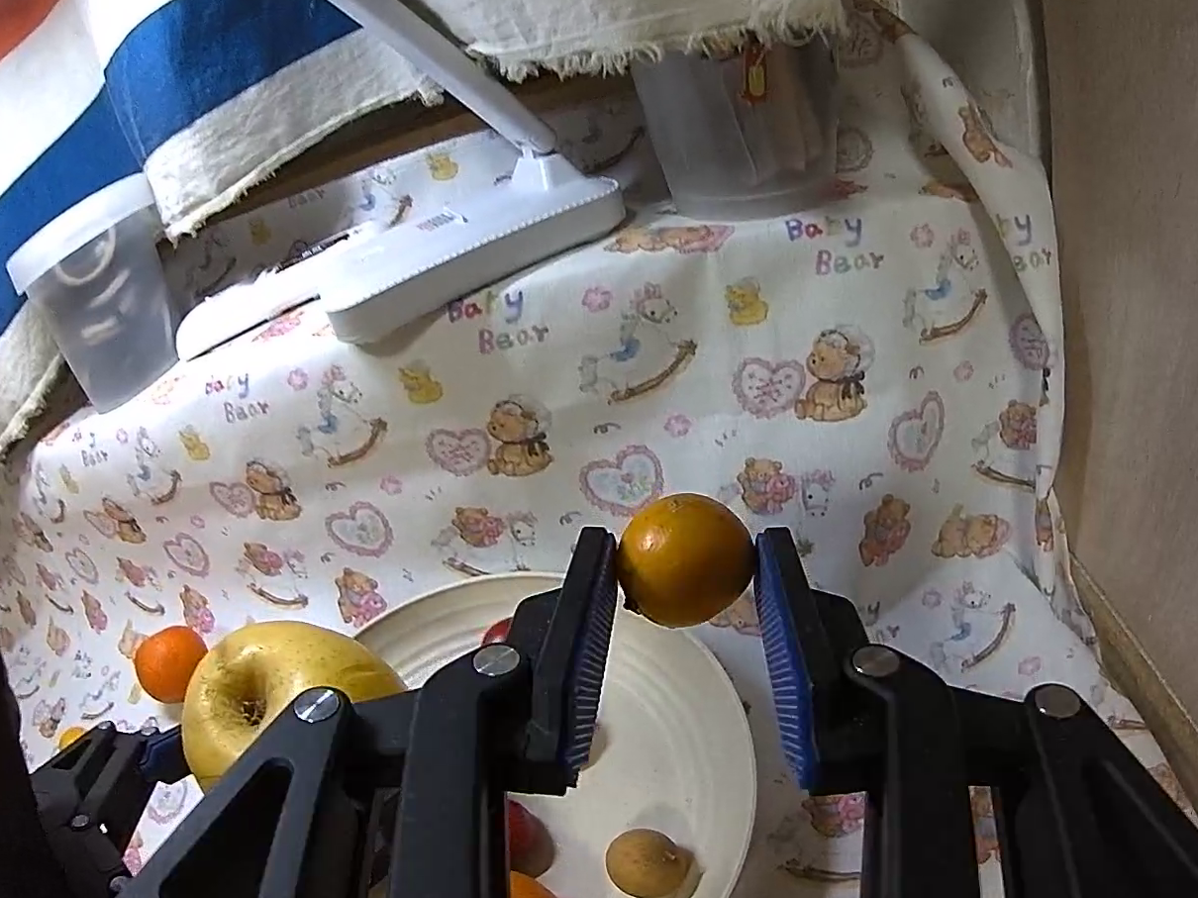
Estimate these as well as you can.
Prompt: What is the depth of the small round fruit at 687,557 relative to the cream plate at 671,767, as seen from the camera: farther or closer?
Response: Closer

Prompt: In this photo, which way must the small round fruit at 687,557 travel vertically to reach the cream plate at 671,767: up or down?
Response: Down

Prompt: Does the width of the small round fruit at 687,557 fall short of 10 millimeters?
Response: No

